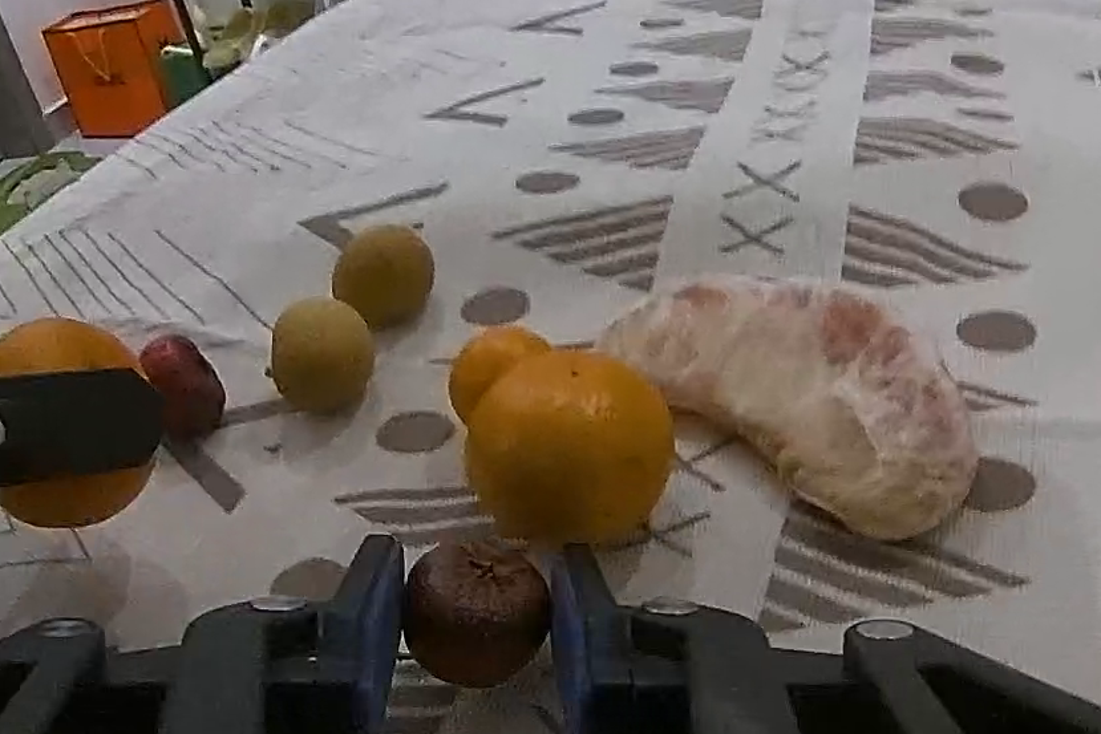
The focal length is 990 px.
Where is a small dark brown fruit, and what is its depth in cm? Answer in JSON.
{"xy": [477, 613], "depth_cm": 12.0}
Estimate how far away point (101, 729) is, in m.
0.082
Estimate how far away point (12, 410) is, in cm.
13.9
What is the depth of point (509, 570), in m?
0.126
